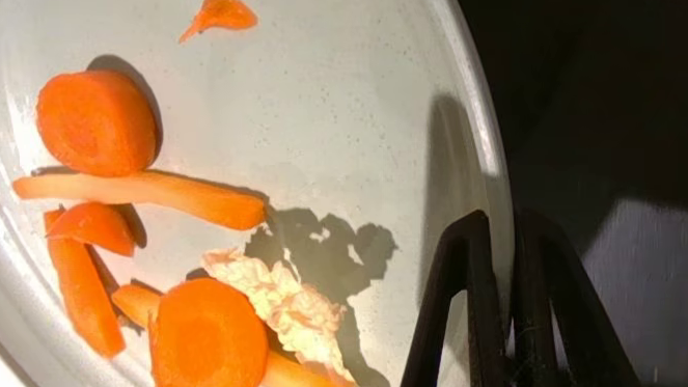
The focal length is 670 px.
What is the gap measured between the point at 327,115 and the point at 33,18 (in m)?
0.09

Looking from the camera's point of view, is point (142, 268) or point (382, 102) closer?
point (382, 102)

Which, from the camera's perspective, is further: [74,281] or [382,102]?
[74,281]

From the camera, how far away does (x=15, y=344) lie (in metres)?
0.23

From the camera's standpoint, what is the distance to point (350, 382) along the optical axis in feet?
0.61

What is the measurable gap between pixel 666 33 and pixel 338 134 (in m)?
0.09

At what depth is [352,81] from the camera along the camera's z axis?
0.537ft

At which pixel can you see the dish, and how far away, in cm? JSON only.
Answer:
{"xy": [299, 89], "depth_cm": 17.4}

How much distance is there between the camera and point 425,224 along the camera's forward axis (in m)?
0.16

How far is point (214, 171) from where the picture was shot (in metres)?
0.20

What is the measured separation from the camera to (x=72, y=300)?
223mm

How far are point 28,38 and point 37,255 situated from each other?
0.07 m

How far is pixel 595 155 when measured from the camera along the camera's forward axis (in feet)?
0.63

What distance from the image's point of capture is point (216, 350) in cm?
20.1

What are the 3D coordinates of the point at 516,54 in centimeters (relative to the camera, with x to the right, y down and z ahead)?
(5.0, -4.0, 19.3)

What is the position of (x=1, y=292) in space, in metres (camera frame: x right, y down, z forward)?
(-0.108, 0.032, 0.231)
